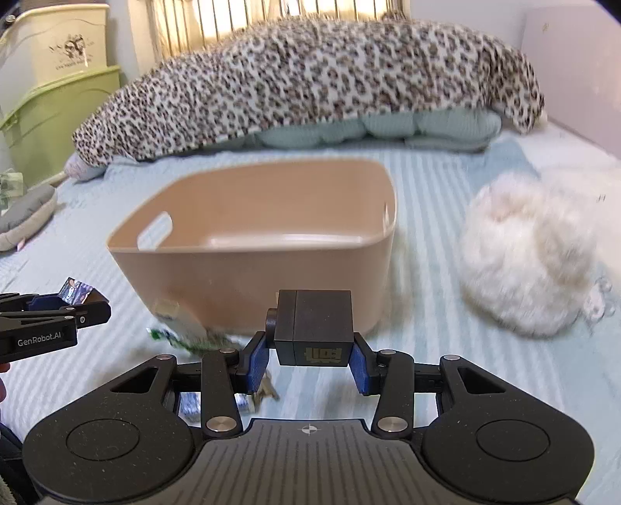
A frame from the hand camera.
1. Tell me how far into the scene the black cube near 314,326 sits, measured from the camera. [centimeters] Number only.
12.4
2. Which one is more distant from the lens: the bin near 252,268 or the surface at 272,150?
surface at 272,150
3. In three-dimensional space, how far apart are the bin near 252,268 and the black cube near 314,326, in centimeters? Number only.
10.2
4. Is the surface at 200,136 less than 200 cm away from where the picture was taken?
yes
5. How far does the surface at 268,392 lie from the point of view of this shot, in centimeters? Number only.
23.6
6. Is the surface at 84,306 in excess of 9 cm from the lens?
yes
